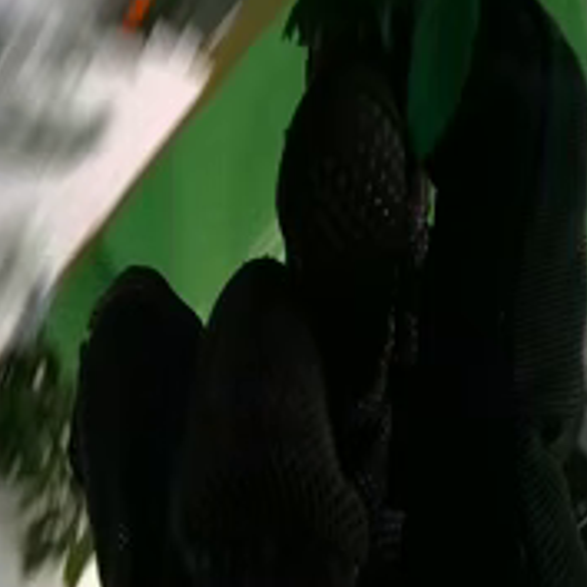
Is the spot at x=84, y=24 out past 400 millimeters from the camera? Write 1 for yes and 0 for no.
0

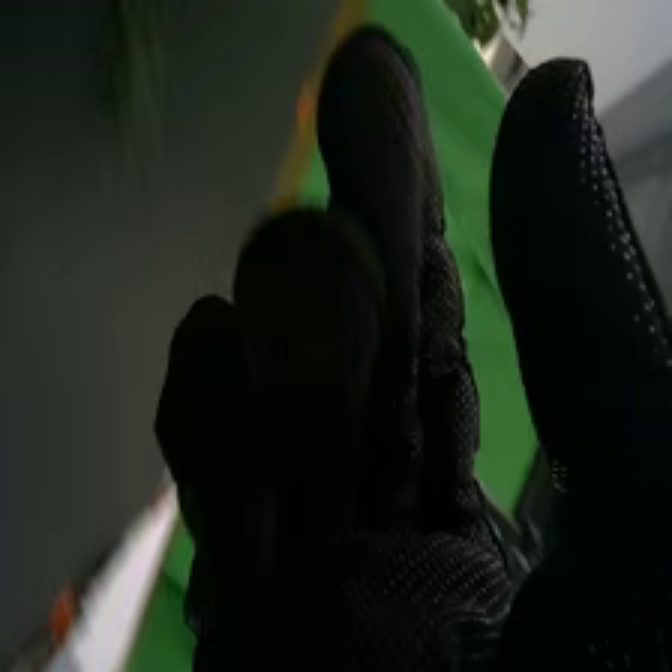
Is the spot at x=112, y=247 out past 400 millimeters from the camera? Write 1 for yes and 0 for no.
0

